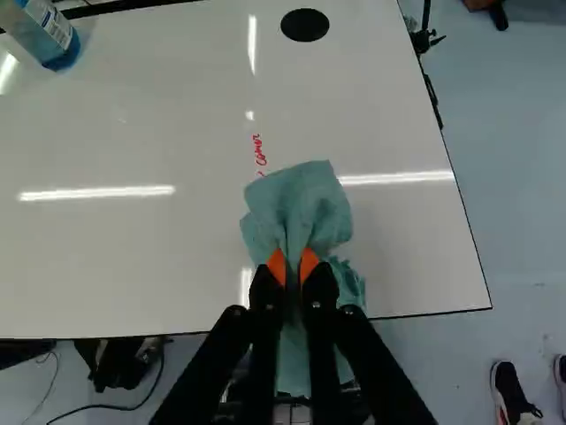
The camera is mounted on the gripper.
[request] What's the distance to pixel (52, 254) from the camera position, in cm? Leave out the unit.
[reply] 25.9
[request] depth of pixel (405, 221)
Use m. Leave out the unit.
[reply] 0.284
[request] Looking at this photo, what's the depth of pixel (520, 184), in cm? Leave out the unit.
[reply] 112.4
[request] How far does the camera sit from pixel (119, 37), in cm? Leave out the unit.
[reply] 36.8
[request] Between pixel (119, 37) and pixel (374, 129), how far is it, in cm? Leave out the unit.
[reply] 48.2
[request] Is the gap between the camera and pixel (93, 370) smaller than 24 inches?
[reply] Nope.
